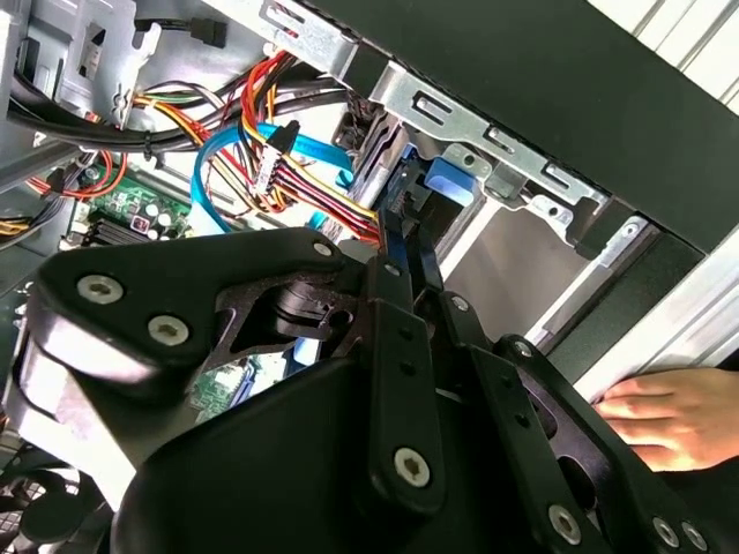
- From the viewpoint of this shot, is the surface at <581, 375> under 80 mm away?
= No
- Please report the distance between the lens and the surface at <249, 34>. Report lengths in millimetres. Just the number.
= 270
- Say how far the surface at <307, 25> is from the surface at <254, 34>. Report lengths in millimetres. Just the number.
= 176
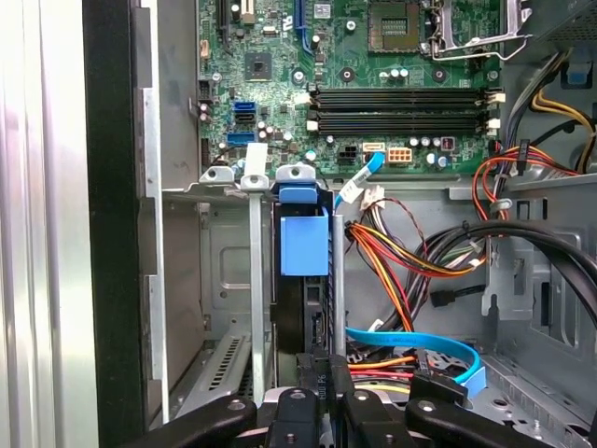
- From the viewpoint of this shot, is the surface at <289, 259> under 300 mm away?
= Yes
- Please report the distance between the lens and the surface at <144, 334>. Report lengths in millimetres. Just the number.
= 150
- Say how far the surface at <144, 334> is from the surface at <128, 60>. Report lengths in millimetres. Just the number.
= 109
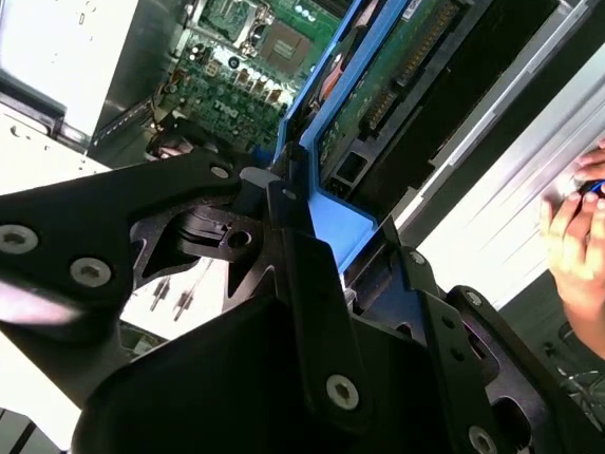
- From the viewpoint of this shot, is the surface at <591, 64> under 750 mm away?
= Yes
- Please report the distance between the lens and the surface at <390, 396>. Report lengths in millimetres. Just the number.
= 77
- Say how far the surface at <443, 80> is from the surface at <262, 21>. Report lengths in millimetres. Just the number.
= 325
